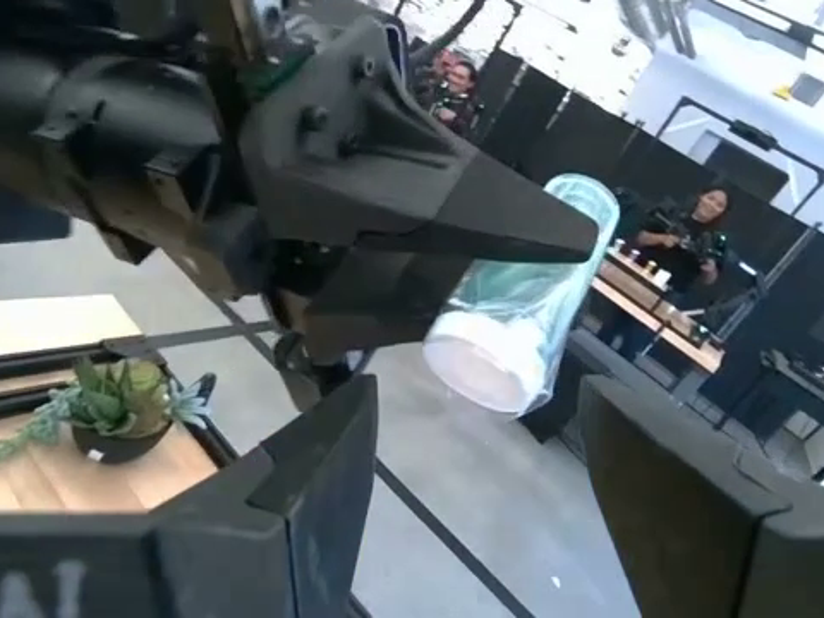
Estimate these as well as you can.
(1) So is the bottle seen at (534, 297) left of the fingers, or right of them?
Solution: right
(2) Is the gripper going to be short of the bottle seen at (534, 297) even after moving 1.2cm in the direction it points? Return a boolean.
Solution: true
